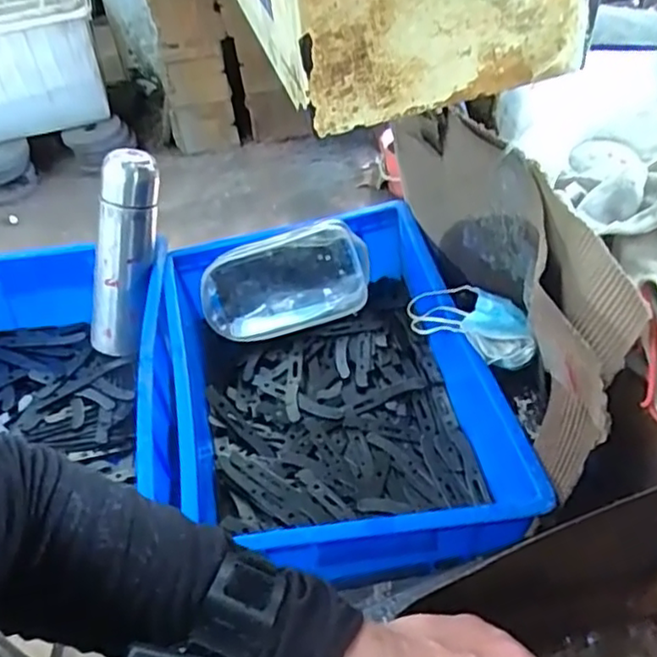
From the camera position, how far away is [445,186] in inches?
25.54

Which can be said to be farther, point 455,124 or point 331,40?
point 455,124

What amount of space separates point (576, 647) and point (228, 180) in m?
1.777

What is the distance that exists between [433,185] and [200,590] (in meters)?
0.475

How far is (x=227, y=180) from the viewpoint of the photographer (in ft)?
6.814

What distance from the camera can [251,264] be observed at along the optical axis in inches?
29.84

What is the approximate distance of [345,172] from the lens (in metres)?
2.047

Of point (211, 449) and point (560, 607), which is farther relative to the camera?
point (211, 449)

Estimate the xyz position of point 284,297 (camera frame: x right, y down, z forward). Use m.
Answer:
(-0.051, -0.036, 0.770)

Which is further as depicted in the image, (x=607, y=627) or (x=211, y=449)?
(x=211, y=449)

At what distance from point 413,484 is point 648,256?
1.024 feet

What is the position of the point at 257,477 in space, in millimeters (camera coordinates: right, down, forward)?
(-71, 149, 654)

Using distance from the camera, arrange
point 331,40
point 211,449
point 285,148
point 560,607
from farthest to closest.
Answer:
point 285,148
point 211,449
point 560,607
point 331,40

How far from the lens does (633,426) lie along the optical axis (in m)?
0.524

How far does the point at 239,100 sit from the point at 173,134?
241mm

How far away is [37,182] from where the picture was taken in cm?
209.5

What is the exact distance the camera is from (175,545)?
0.318 m

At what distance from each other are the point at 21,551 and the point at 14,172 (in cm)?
199.0

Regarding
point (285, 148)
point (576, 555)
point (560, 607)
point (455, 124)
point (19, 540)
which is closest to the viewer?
point (19, 540)

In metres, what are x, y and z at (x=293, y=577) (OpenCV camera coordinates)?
(-0.018, 0.130, 0.340)

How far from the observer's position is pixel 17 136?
203.7 cm

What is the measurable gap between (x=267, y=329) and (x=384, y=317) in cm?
14.2

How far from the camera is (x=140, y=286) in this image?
759 mm
